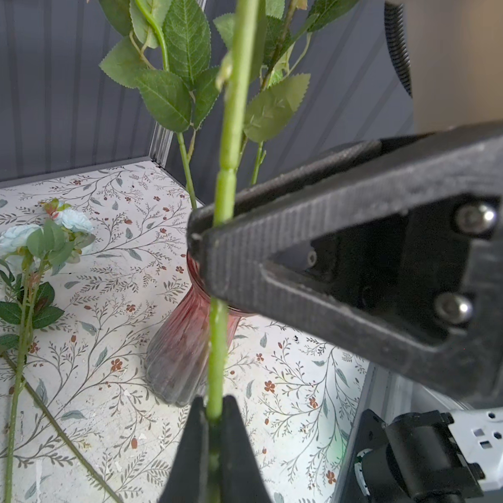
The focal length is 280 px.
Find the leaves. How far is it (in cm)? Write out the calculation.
Location: (183, 38)
Edges: (168, 47), (210, 39)
Apparent size = √((210 - 168)² + (47 - 39)²) = 43 px
Actual size ≈ 3.3 cm
Distance from the camera = focal length × actual size / apparent size = 280 × 3.3 / 43 = 21.5 cm
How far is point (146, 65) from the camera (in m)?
0.236
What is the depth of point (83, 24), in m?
0.504
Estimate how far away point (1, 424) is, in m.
0.301
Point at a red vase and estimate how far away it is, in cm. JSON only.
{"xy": [175, 348], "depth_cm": 31.8}
